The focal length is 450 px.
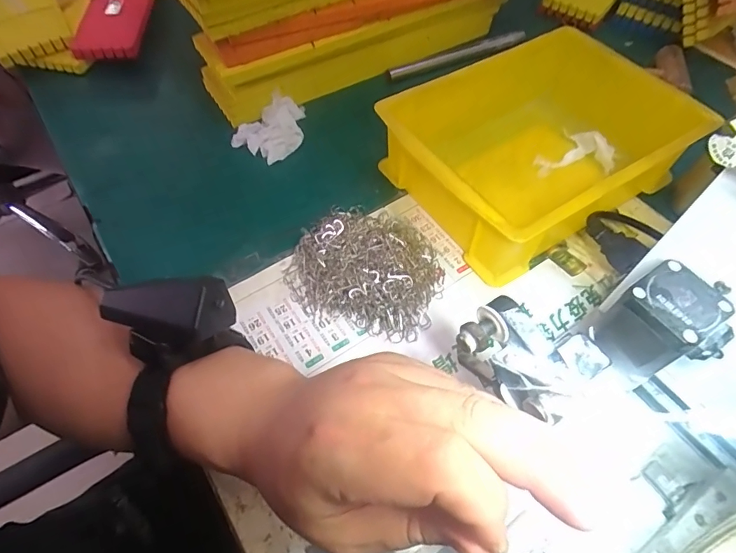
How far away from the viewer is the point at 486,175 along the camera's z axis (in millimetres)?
422

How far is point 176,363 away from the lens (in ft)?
0.787

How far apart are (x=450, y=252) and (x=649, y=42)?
0.419 meters

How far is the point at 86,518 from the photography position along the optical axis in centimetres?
41.6

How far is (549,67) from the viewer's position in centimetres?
44.5

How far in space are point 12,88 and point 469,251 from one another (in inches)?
36.41

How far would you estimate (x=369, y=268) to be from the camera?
0.359 m

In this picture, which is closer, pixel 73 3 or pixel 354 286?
pixel 354 286

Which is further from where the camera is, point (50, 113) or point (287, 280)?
point (50, 113)

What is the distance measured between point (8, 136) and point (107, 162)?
523mm

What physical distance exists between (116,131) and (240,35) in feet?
0.703

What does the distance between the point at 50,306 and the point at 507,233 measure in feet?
1.010

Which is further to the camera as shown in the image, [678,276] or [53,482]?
[53,482]

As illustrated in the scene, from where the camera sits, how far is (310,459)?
0.160 metres

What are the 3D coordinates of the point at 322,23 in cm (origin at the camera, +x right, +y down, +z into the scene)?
(-4.5, -25.1, 44.4)

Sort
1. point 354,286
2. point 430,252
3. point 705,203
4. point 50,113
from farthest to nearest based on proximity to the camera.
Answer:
point 50,113 > point 430,252 > point 354,286 > point 705,203

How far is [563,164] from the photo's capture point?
437 millimetres

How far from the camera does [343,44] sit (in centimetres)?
46.5

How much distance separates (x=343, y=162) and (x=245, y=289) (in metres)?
0.178

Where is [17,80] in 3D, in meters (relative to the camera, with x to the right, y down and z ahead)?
(-0.644, -0.360, 0.821)

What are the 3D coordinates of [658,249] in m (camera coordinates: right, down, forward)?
(0.173, -0.016, 0.267)

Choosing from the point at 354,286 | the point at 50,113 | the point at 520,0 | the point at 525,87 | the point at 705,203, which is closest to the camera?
the point at 705,203

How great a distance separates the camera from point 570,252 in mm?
390
